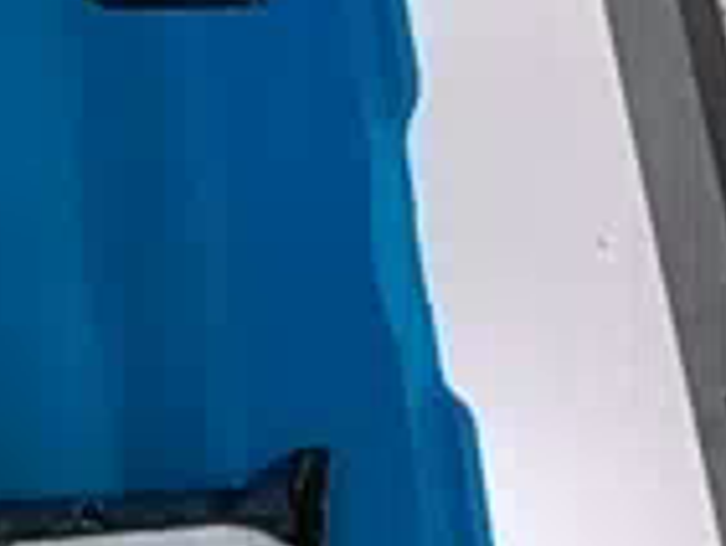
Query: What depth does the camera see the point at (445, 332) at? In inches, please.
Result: Somewhere near 15.6 inches.
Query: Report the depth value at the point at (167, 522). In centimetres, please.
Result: 28.2 centimetres.
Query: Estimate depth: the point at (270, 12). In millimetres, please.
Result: The depth is 339 millimetres.
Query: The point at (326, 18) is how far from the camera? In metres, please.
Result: Roughly 0.322 metres.
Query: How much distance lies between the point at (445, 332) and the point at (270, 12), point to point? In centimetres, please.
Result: Close to 12.3 centimetres.
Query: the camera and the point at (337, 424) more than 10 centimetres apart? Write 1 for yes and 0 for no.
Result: 1
